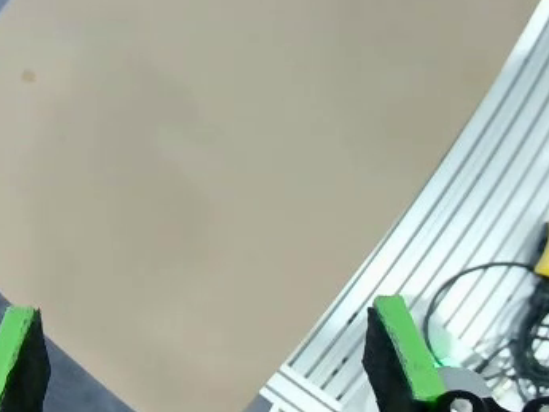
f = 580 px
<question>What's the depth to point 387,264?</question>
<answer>About 829 mm</answer>
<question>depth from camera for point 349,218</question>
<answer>About 695 mm</answer>
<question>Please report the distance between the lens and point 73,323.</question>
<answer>About 715 mm</answer>
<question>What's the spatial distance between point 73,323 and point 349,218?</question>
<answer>About 377 mm</answer>
